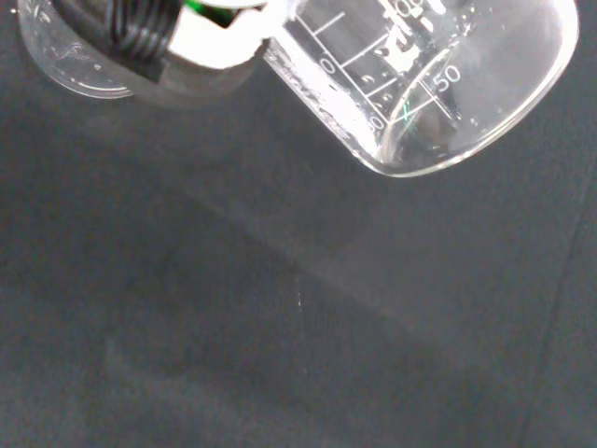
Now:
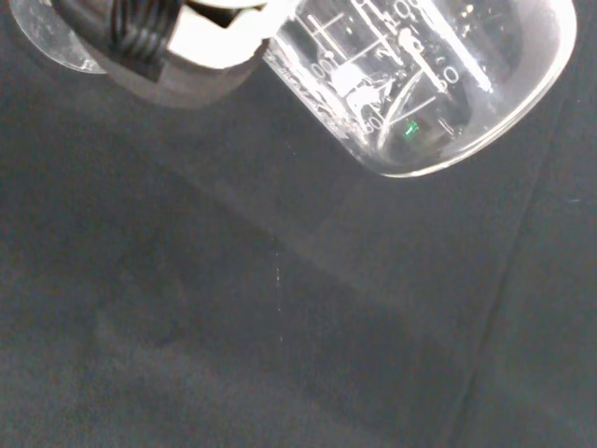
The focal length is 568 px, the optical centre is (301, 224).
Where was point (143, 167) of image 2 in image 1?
[153, 189]
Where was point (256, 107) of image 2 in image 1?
[270, 129]
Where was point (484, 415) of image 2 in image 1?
out of view
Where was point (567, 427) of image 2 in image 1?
out of view
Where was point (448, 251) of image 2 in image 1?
[489, 276]
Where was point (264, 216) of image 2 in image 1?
[282, 238]
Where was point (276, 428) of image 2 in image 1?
out of view
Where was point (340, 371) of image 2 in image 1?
[372, 406]
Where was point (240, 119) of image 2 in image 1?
[254, 141]
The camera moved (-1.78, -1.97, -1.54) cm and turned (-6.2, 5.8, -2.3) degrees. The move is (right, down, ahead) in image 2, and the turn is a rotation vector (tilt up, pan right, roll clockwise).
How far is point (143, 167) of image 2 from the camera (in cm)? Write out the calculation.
Match in image 1: (153, 189)
Lens distortion: small
Without the rotation = (153, 189) rotated by (6.2, -5.8, 2.3) degrees = (90, 117)
Parallax in x = 90 - 143 = -53 px
Pixels from centre = 90 - 301 = -211 px
Depth = (focal length * move right - pixels from centre * move ahead) / parallax = (568 * (-1.78) - (-211) * (-1.54)) / (-53) = (-1011.04 - 324.94) / (-53) = -1335.98 / (-53) = 25.2 cm
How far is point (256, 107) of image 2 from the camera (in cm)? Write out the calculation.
Match in image 1: (270, 129)
Lens distortion: small
Without the rotation = (270, 129) rotated by (6.2, -5.8, 2.3) degrees = (216, 61)
Parallax in y = 61 - 107 = -46 px
Pixels from centre = 61 - 224 = -163 px
Depth = (focal length * move down - pixels from centre * move ahead) / parallax = (568 * (-1.97) - (-163) * (-1.54)) / (-46) = (-1118.96 - 251.02) / (-46) = -1369.98 / (-46) = 29.8 cm
